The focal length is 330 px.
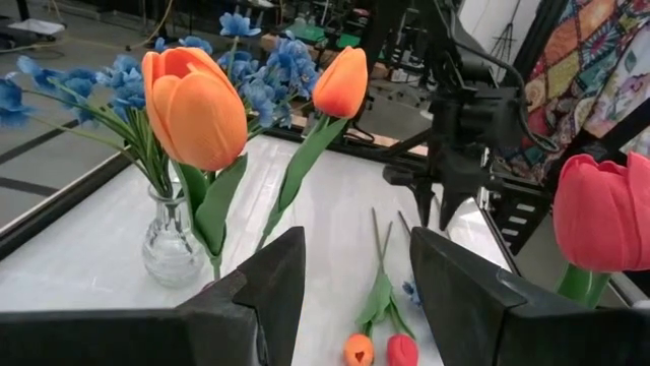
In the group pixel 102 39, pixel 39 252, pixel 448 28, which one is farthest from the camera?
pixel 102 39

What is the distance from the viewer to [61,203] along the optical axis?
1.533ft

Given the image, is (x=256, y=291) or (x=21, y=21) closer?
(x=256, y=291)

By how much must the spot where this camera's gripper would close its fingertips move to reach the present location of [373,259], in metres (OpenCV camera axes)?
(0.063, 0.102, 0.430)

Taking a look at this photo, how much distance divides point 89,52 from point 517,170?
4.543 meters

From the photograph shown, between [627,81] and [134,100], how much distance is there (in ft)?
10.483

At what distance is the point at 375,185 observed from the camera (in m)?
0.746

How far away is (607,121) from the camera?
2436mm

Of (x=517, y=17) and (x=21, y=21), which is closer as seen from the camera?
(x=21, y=21)

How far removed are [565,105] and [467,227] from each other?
2.991 m

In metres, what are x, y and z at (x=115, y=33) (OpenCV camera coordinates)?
(-2.669, -1.915, 4.075)

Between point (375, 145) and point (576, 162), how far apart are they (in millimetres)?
762

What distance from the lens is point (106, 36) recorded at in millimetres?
3872

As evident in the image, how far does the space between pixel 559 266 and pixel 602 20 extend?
210.7 centimetres

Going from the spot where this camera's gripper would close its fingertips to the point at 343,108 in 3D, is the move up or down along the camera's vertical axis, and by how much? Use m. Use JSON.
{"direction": "up", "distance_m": 0.069}

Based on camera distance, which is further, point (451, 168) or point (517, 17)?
point (517, 17)

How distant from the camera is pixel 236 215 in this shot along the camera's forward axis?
1.820 feet

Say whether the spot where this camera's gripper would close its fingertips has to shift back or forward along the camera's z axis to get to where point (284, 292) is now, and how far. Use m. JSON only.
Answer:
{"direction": "back", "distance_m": 0.032}

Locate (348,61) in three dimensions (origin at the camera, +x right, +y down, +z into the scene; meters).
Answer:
(0.013, -0.079, 0.207)

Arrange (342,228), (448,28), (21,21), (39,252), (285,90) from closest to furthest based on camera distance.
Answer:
(285,90)
(39,252)
(448,28)
(342,228)
(21,21)

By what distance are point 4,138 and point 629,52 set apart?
13.830 feet

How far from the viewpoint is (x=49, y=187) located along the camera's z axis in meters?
1.691

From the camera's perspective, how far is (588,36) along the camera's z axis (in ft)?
9.244

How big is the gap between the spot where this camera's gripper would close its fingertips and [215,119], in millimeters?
63

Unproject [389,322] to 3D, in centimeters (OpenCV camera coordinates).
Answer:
(8.2, 18.4, 44.1)

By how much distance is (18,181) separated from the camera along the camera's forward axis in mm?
1677

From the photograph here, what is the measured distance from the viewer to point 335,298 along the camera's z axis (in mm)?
457
